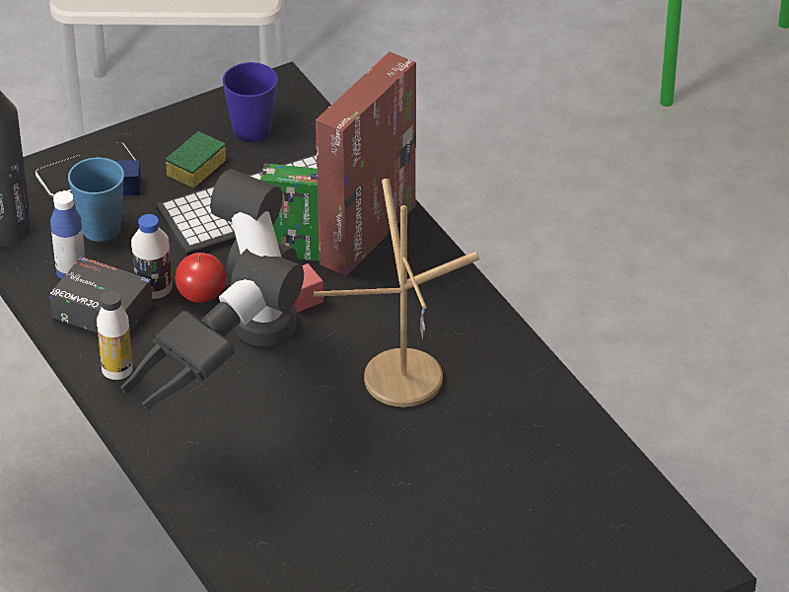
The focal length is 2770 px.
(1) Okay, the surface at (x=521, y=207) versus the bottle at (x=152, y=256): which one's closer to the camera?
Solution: The bottle at (x=152, y=256).
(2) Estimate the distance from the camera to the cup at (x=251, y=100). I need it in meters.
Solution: ~4.49 metres.
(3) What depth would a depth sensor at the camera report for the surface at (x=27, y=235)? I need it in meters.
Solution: ~4.40 metres.
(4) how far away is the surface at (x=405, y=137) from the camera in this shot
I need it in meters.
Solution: ~4.32 metres.
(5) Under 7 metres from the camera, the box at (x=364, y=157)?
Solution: Yes.
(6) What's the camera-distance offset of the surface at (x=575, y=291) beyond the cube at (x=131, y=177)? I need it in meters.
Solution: ~0.87 metres.
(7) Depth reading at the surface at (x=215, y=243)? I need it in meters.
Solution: ~4.37 metres.
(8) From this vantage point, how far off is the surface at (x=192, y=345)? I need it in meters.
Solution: ~3.93 metres.
